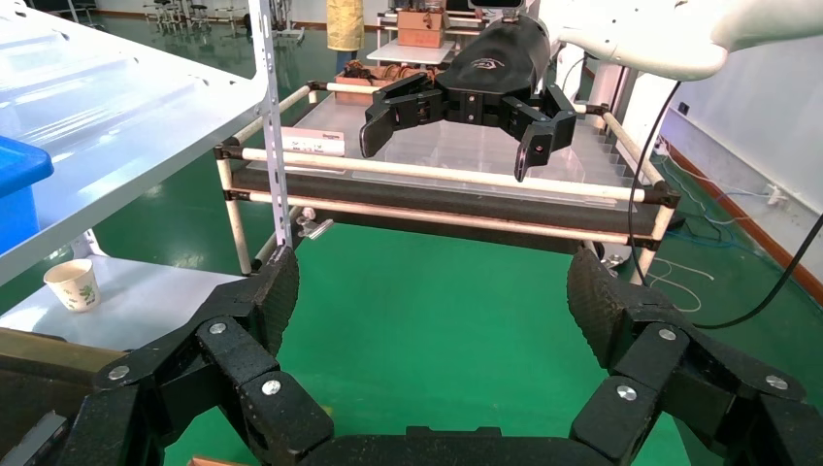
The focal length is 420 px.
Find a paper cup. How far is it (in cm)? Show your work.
Pixel: (73, 284)
Edges: (65, 262), (76, 310)
Size in the image = sqrt((76 - 65)**2 + (310 - 262)**2) = 49 px
Actual size ~ 9.5 cm
Depth = focal length * actual size / size in the image = 420 * 9.5 / 49 = 81.4 cm
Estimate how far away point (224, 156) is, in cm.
105.2
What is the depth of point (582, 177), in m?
1.079
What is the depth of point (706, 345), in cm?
10.5
